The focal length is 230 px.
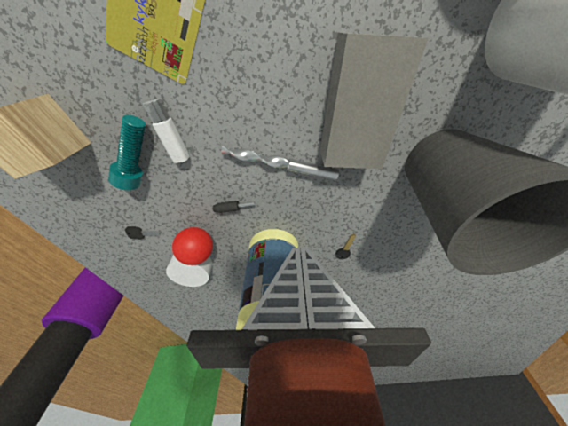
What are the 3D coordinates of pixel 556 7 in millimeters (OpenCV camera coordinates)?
(135, -102, 113)

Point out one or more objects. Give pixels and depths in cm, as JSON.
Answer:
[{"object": "ball", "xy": [192, 246], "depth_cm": 23.5}, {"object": "bolt", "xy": [128, 154], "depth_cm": 18.8}, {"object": "plug", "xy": [230, 206], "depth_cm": 23.4}, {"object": "cup", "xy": [476, 183], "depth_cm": 13.3}, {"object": "block", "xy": [367, 97], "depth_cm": 15.0}, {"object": "key", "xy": [345, 249], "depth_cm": 28.5}]

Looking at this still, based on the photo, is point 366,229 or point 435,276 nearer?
point 366,229

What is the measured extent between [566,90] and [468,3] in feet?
0.26

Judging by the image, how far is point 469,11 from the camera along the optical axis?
0.477 feet

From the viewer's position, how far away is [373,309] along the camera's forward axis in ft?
1.27

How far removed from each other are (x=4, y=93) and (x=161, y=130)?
0.402 ft

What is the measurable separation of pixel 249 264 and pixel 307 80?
0.18 m

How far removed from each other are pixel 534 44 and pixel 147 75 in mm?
243

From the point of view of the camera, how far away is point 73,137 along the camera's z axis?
0.19 meters

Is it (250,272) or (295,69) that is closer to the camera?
(295,69)

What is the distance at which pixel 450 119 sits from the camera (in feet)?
0.62

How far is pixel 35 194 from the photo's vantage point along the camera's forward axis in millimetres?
237

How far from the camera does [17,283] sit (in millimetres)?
1402

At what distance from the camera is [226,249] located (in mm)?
291

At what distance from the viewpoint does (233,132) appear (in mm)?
195

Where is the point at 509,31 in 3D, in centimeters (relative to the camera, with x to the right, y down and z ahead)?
(13.6, -10.9, 13.7)

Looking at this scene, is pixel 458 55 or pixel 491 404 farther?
pixel 491 404
